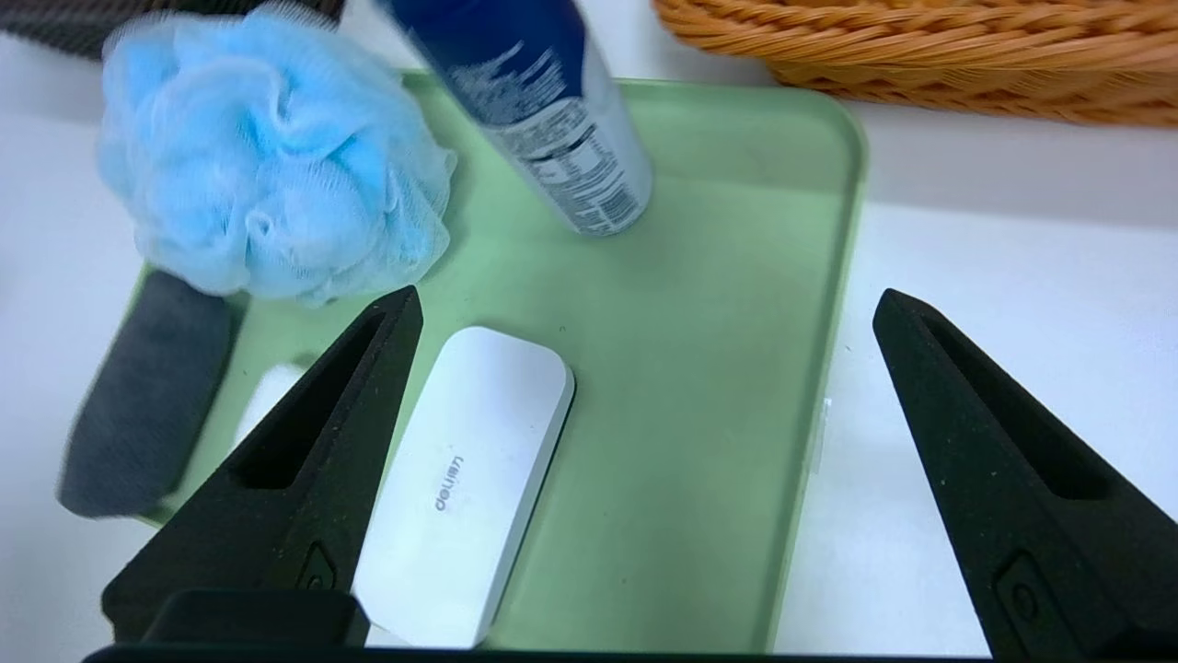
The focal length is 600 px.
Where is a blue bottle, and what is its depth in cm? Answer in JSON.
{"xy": [509, 52], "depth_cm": 15.8}
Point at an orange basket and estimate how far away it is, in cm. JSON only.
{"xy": [1069, 61], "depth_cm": 16.5}
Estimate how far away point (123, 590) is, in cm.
6.4
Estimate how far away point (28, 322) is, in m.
0.383
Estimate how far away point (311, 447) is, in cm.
9.1
